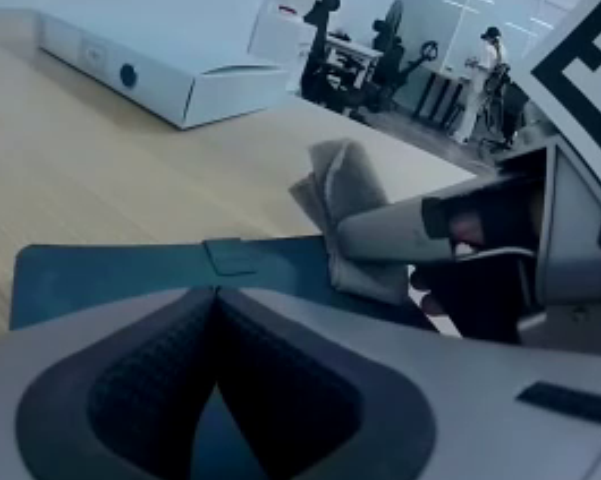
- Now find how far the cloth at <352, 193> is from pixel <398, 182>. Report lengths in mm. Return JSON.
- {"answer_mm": 242}
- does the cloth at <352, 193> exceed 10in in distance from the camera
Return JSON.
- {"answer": false}
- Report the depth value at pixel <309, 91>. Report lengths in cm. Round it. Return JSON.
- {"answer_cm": 244}
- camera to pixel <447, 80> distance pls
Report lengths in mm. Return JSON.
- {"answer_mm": 4407}
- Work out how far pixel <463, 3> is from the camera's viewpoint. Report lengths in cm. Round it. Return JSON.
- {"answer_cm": 403}
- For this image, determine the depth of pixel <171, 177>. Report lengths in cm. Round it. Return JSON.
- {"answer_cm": 26}
